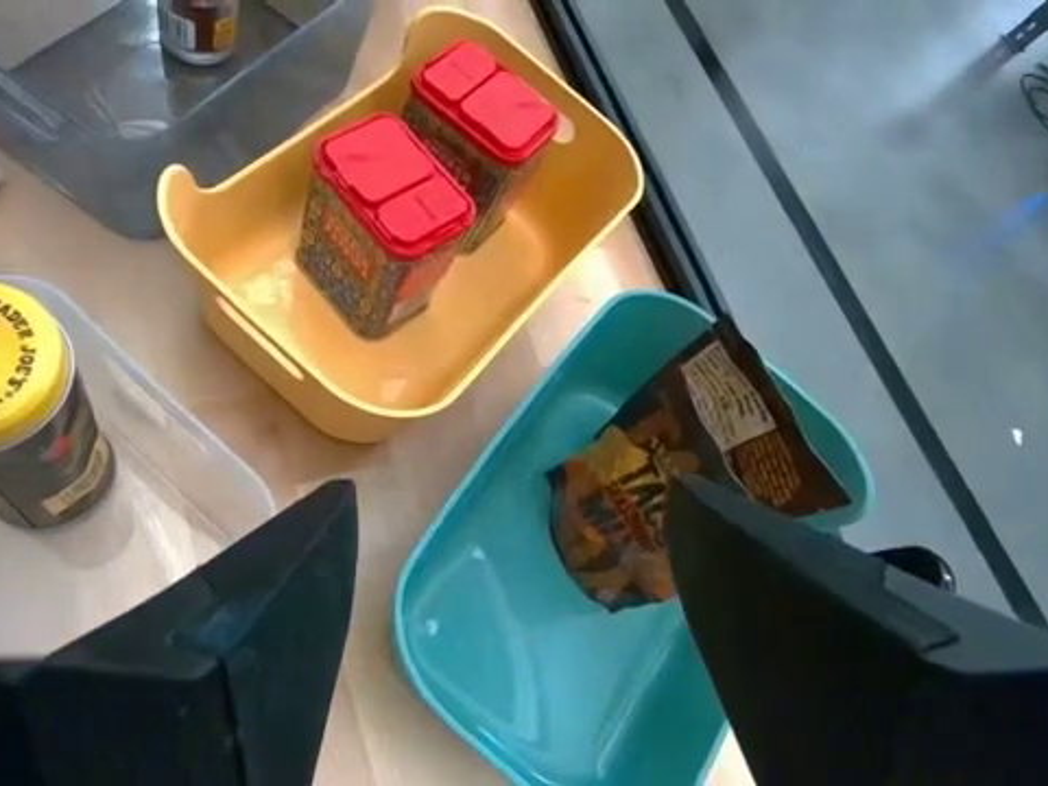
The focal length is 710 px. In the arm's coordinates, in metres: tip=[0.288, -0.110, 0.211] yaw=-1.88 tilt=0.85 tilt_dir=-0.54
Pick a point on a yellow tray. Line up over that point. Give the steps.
Yellow tray: pixel (236, 215)
Where the gripper would land: (337, 656)
Offset right in the image ~ -0.064 m
Offset up in the image ~ 0.186 m
Image right, in the arm's axes = (cos(yaw), sin(yaw)) = (cos(-1.88), sin(-1.88)) = (-0.304, -0.953)
Image up, in the arm's axes = (-sin(yaw), cos(yaw)) = (0.953, -0.304)
Move = offset right * image right + offset up * image up = -0.064 * (-0.304, -0.953) + 0.186 * (0.953, -0.304) = (0.197, 0.004) m
New position = tip + move = (0.288, -0.110) + (0.197, 0.004) = (0.485, -0.106) m
Distance to move = sqrt(0.197**2 + 0.004**2) = 0.197 m
Lined up already (within 0.02 m)? 0.197 >= 0.02, so no
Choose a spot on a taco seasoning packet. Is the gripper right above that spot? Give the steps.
Taco seasoning packet: pixel (669, 429)
Where the gripper would land: (337, 656)
Offset right in the image ~ 0.101 m
Offset up in the image ~ 0.069 m
Image right, in the arm's axes = (cos(yaw), sin(yaw)) = (cos(-1.88), sin(-1.88)) = (-0.304, -0.953)
Image up, in the arm's axes = (-sin(yaw), cos(yaw)) = (0.953, -0.304)
Move = offset right * image right + offset up * image up = 0.101 * (-0.304, -0.953) + 0.069 * (0.953, -0.304) = (0.035, -0.117) m
New position = tip + move = (0.288, -0.110) + (0.035, -0.117) = (0.323, -0.227) m
Distance to move = sqrt(0.035**2 + (-0.117)**2) = 0.122 m
Lined up (within 0.02 m)? 0.122 >= 0.02, so no
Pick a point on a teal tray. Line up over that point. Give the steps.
Teal tray: pixel (566, 684)
Where the gripper would land: (337, 656)
Offset right in the image ~ 0.103 m
Offset up in the image ~ -0.009 m
Image right, in the arm's axes = (cos(yaw), sin(yaw)) = (cos(-1.88), sin(-1.88)) = (-0.304, -0.953)
Image up, in the arm's axes = (-sin(yaw), cos(yaw)) = (0.953, -0.304)
Move = offset right * image right + offset up * image up = 0.103 * (-0.304, -0.953) + (-0.009) * (0.953, -0.304) = (-0.040, -0.095) m
New position = tip + move = (0.288, -0.110) + (-0.040, -0.095) = (0.248, -0.205) m
Distance to move = sqrt((-0.040)**2 + (-0.095)**2) = 0.103 m
Lined up already (within 0.02 m)? 0.103 >= 0.02, so no
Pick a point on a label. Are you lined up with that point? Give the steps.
Label: pixel (736, 418)
Where the gripper would land: (337, 656)
Offset right in the image ~ 0.141 m
Offset up in the image ~ 0.084 m
Image right, in the arm's axes = (cos(yaw), sin(yaw)) = (cos(-1.88), sin(-1.88)) = (-0.304, -0.953)
Image up, in the arm's axes = (-sin(yaw), cos(yaw)) = (0.953, -0.304)
Move = offset right * image right + offset up * image up = 0.141 * (-0.304, -0.953) + 0.084 * (0.953, -0.304) = (0.037, -0.160) m
New position = tip + move = (0.288, -0.110) + (0.037, -0.160) = (0.325, -0.270) m
Distance to move = sqrt(0.037**2 + (-0.160)**2) = 0.164 m
Lined up (within 0.02 m)? 0.164 >= 0.02, so no
